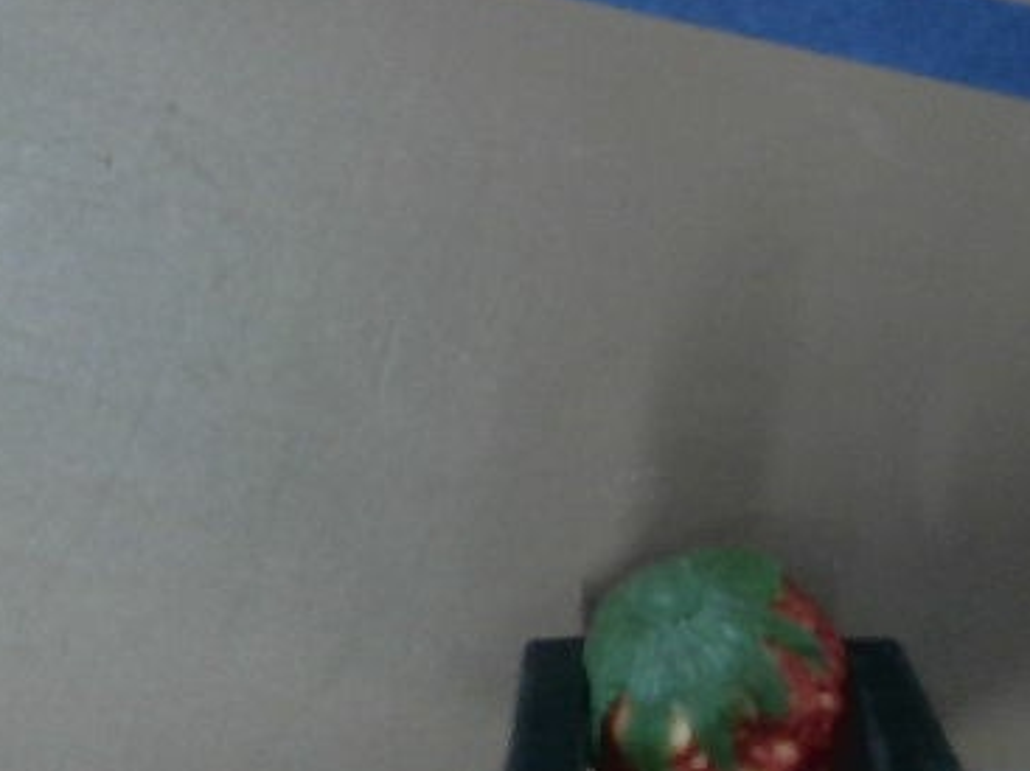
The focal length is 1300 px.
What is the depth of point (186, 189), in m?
0.15
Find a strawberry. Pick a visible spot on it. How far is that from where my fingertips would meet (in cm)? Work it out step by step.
Where the fingertips would meet: at (711, 725), depth ≈ 16.0 cm
Strawberry: at (711, 657), depth ≈ 13.8 cm
Forward = object depth - fingertip depth = 13.8 - 16.0 = -2.2 cm
Right of the fingertips ≈ -0.2 cm
Down from the fingertips ≈ -1.5 cm
Straight-line distance = √(forward² + right² + down²) = √((-2.2)² + (-0.2)² + (-1.5)²) = 2.7 cm
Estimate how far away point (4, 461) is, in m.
0.16
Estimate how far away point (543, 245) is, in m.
0.15
